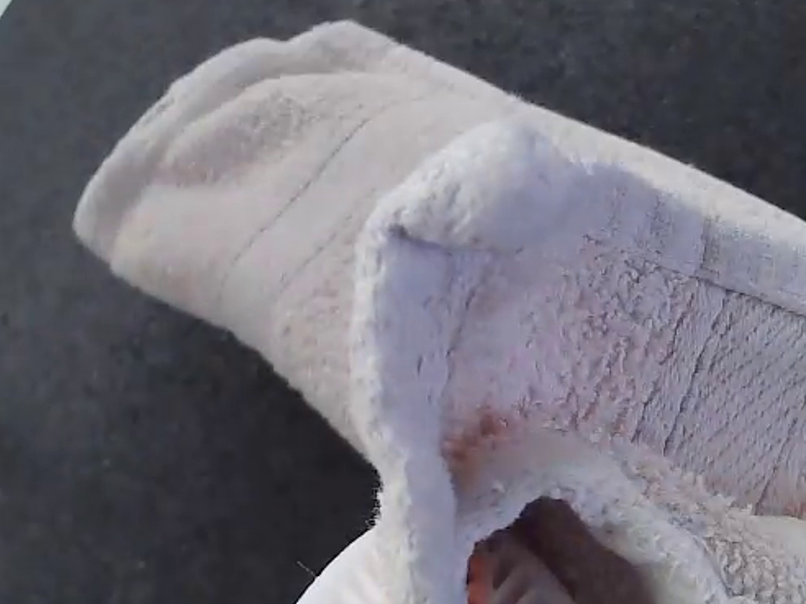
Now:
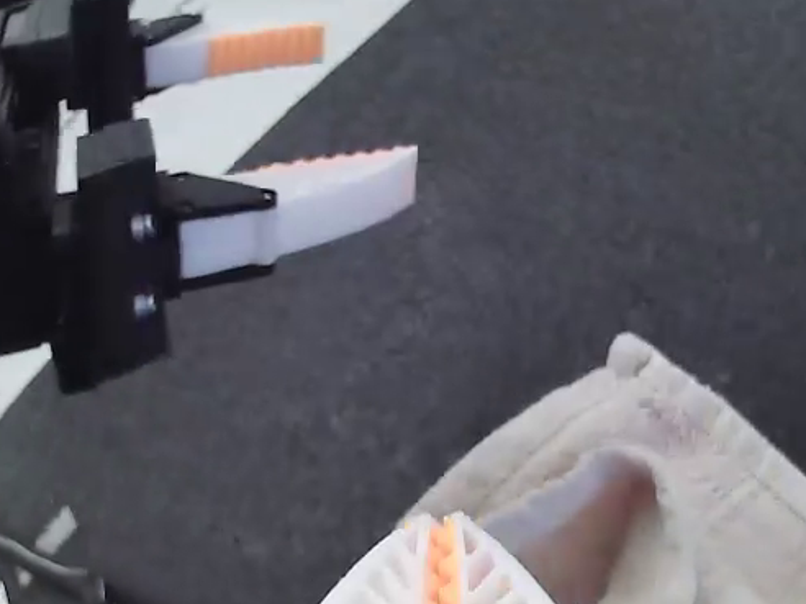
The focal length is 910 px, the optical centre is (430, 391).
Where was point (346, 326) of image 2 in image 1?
[61, 114]
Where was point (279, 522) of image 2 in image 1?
[23, 288]
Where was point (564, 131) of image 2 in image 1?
out of view
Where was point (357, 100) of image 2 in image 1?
out of view
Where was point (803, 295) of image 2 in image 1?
out of view
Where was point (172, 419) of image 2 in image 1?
out of view
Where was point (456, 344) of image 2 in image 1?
[139, 83]
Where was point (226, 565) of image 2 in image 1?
out of view
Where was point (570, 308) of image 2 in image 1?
[224, 14]
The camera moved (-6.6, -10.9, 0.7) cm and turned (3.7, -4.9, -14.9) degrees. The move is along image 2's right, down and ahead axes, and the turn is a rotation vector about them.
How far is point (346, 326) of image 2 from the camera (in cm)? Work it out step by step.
Same point in image 1: (61, 114)
Lens distortion: too large to triangulate
Depth by eye ≈ 37.1 cm
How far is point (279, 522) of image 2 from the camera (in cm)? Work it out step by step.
Same point in image 1: (23, 288)
Lens distortion: too large to triangulate
Depth by eye ≈ 34.4 cm
